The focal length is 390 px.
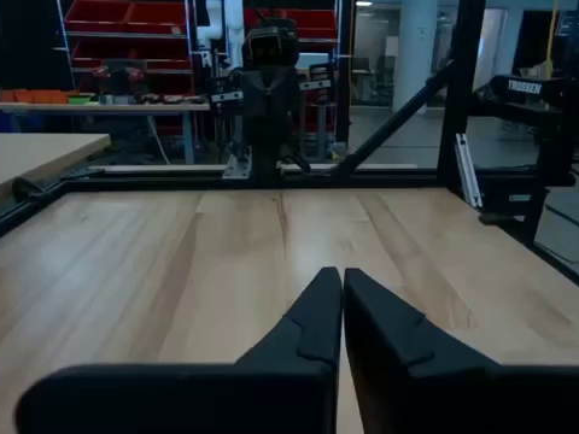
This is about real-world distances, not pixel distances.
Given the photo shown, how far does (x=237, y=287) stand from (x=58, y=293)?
19.0cm

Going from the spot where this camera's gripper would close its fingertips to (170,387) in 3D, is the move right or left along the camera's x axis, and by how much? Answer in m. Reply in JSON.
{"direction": "left", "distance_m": 0.028}

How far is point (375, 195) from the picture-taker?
2.387 ft

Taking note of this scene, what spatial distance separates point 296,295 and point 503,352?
0.207 m

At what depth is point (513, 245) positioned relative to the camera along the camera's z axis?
53.1 centimetres

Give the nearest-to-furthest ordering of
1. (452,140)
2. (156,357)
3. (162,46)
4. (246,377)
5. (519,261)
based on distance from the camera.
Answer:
(246,377), (156,357), (519,261), (452,140), (162,46)

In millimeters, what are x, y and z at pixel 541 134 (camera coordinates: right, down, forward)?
(532, -175, 790)

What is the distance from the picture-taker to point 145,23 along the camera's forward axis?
4.619 m

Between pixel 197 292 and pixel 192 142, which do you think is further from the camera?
pixel 192 142

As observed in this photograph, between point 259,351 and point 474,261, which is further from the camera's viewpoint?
point 474,261

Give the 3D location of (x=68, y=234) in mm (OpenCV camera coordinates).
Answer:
(-313, 25, 571)

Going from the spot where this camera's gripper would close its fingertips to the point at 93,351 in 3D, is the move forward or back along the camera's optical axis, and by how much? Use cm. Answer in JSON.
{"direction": "forward", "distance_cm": 23.6}

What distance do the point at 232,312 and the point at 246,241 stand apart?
162mm

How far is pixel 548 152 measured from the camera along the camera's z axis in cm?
78.2

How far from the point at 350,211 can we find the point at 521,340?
13.79 inches

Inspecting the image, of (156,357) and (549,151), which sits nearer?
(156,357)

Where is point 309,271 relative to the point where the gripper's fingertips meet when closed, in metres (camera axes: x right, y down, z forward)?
(0.007, 0.046, 0.361)

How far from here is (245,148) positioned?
33.25 inches

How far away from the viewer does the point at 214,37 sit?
8.930 ft

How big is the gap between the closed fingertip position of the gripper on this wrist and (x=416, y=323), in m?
0.038

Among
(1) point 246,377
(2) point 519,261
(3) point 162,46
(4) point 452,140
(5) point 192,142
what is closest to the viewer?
(1) point 246,377

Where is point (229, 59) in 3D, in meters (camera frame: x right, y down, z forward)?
(-0.399, -1.063, 2.669)

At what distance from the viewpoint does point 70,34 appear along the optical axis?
4650 millimetres

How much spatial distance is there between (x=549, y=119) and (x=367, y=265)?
0.569 m

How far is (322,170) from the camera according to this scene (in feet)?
2.629

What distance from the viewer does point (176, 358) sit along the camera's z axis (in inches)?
13.18

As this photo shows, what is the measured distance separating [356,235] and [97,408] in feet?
1.777
